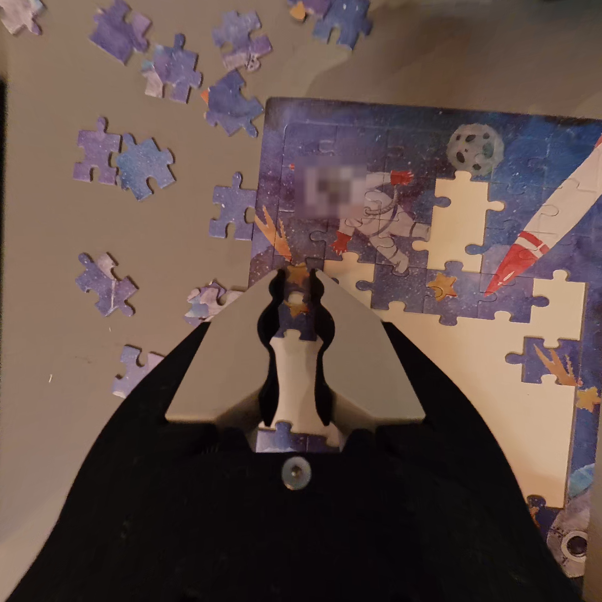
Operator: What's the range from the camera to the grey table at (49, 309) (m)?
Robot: ~0.162 m
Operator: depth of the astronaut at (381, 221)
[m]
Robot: ~0.155 m
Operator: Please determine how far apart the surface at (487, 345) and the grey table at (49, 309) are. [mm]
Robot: ~275 mm
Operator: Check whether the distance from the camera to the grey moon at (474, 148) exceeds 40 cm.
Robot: no
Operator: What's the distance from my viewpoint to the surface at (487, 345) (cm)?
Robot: ~15.3 cm
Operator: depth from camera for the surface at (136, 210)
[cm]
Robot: ~16.0 cm
